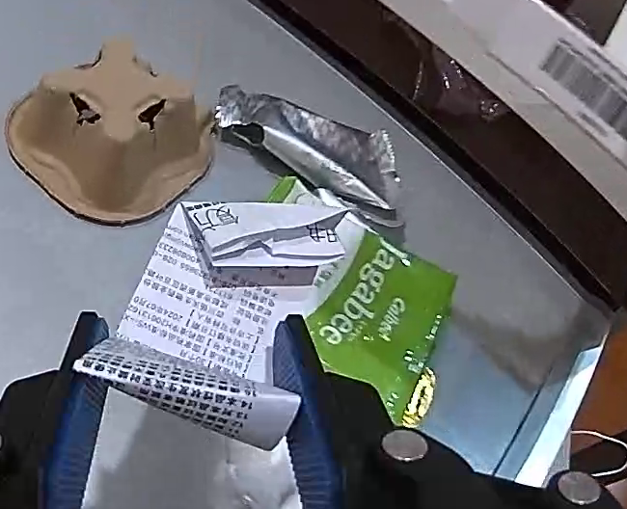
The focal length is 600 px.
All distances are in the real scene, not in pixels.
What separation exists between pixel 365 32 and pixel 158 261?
0.299 meters

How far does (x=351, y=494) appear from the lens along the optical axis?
0.250 feet

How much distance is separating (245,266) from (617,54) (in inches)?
13.85

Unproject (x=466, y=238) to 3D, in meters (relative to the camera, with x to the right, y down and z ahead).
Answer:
(0.099, -0.009, 0.373)

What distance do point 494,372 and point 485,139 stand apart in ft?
0.480

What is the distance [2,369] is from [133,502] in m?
0.080

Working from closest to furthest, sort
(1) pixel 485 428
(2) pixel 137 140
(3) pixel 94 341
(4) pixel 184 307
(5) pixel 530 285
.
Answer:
(3) pixel 94 341, (4) pixel 184 307, (2) pixel 137 140, (1) pixel 485 428, (5) pixel 530 285

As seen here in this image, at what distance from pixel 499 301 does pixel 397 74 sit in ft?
0.531

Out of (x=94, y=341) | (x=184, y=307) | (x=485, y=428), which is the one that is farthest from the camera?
(x=485, y=428)

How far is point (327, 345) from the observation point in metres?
0.270

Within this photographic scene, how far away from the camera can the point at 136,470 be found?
0.228 m

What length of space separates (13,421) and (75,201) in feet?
0.714

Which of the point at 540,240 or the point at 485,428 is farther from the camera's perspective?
the point at 540,240

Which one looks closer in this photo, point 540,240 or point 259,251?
point 259,251

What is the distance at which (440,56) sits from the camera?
0.345 metres

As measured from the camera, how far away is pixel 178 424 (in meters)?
0.245

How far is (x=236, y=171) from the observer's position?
0.332m

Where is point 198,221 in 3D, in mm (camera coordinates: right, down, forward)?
(-25, -7, 129)

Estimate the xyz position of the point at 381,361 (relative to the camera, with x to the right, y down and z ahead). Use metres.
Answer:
(0.033, 0.050, 0.275)

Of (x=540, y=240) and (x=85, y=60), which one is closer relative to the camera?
(x=85, y=60)

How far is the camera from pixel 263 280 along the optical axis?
0.430 feet

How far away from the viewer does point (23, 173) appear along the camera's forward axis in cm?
27.6

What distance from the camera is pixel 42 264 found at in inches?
10.11
